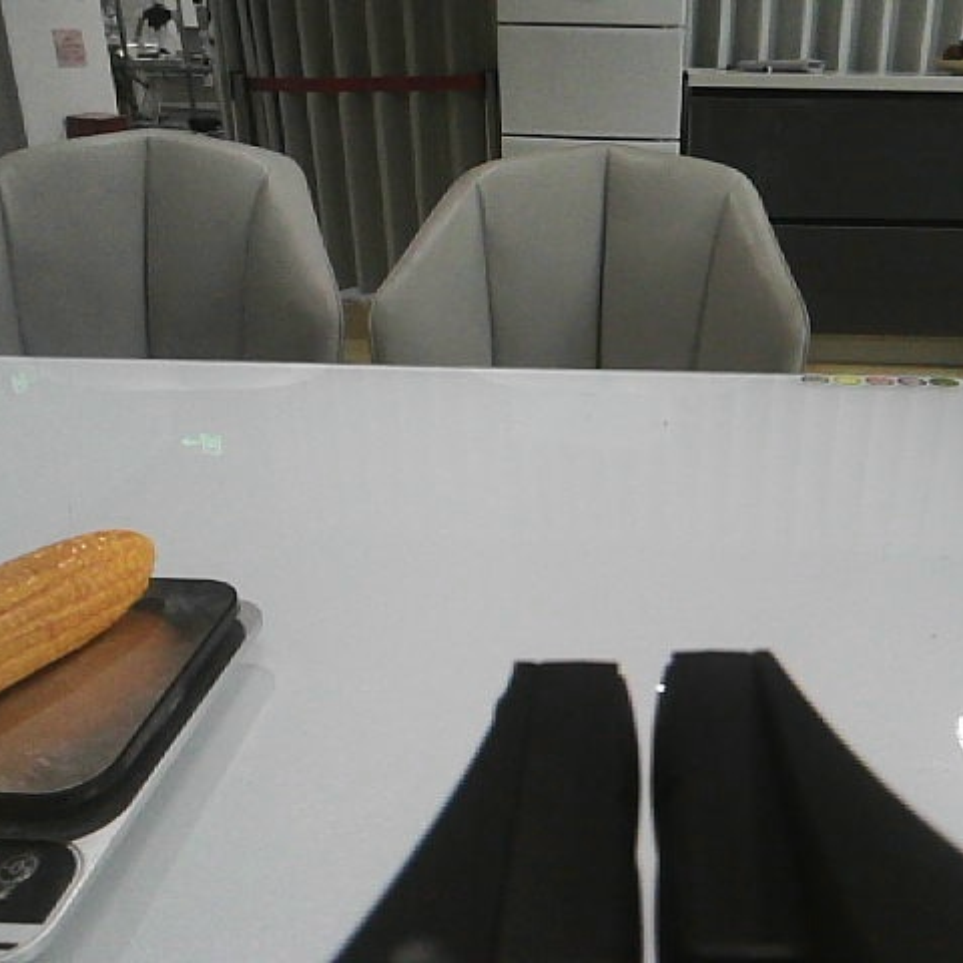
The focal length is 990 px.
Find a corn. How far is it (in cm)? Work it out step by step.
Location: (55, 596)
Endpoints: (32, 552), (83, 645)
Size in pixels = √((83 - 32)² + (645 - 552)²) = 106 px
True size ≈ 4.2 cm
Distance = focal length × true size / size in pixels = 990 × 4.2 / 106 = 39.2 cm
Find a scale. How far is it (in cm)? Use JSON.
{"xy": [87, 733], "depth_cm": 35.5}
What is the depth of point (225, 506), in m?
0.616
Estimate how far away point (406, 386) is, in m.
0.840
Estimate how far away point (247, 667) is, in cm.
45.8
